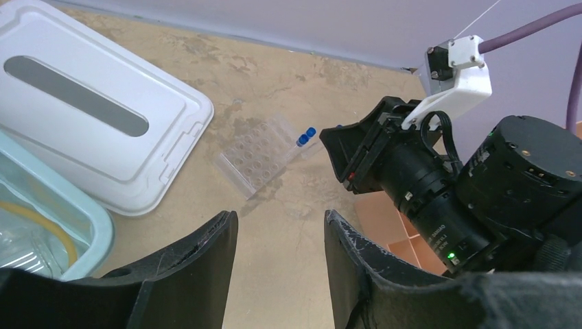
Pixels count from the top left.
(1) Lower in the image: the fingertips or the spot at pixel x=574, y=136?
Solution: The fingertips are lower in the image.
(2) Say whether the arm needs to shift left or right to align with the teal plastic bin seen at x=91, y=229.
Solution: My answer: left.
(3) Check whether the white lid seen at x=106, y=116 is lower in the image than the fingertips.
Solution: No.
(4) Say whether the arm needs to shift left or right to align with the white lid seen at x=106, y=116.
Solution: My answer: left.
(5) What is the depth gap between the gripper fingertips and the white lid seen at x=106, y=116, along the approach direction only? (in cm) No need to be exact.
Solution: Roughly 22 centimetres.
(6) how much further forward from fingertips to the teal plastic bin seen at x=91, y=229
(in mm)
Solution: Close to 30 millimetres.
